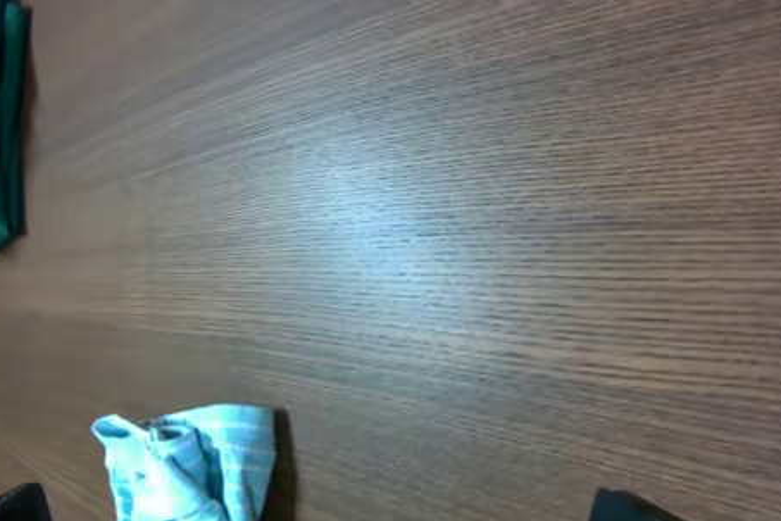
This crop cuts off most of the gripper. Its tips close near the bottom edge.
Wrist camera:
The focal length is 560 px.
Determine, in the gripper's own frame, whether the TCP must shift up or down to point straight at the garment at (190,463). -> down
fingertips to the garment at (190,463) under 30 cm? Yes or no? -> yes
